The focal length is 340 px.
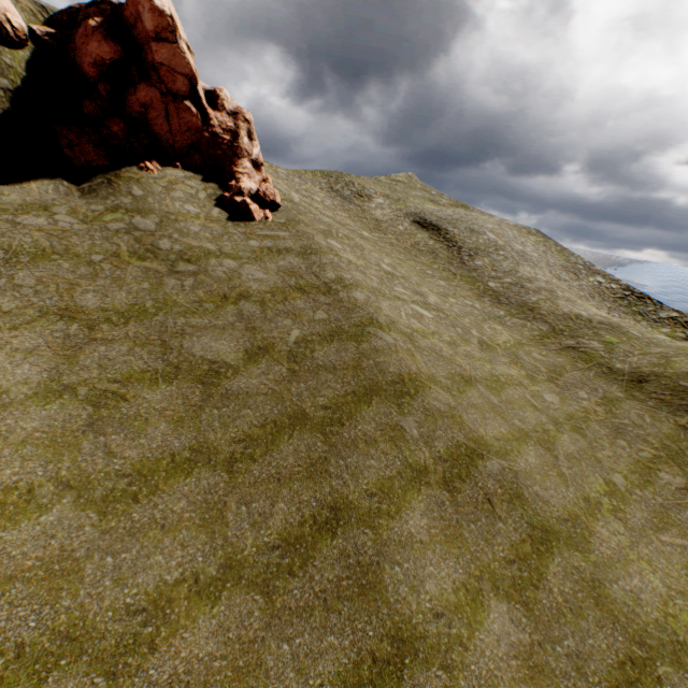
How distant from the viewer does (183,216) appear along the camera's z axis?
17422mm

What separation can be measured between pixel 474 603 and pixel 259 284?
1362 centimetres

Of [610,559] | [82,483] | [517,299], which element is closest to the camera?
[82,483]

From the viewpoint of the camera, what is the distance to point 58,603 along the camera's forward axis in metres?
6.90

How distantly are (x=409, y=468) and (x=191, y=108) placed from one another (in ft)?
73.6

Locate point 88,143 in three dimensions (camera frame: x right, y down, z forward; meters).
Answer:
(-13.20, -10.36, 17.78)

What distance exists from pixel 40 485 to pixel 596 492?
694 inches

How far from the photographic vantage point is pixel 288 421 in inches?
442

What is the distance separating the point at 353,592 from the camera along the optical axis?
8.27 m

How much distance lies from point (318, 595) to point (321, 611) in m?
0.32

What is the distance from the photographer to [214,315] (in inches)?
540

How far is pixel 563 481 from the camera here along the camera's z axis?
1289cm

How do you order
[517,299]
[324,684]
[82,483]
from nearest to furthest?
[324,684]
[82,483]
[517,299]

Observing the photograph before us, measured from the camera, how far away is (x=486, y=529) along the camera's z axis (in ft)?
34.1

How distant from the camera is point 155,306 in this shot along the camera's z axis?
13.2m

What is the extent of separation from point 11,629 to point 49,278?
10.7m

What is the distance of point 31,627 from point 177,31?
2471 cm

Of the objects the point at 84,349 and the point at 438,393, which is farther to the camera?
the point at 438,393

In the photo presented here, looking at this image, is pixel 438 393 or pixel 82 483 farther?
pixel 438 393

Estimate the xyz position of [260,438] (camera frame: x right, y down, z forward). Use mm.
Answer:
(-2588, 2922, 10688)

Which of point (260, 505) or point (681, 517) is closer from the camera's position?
point (260, 505)

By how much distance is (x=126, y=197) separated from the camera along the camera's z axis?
17.0 m

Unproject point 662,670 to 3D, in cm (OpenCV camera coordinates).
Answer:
(796, 814, 859)
